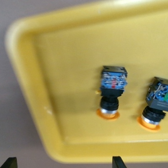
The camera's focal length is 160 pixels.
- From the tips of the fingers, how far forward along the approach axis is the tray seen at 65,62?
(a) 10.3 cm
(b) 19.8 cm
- a
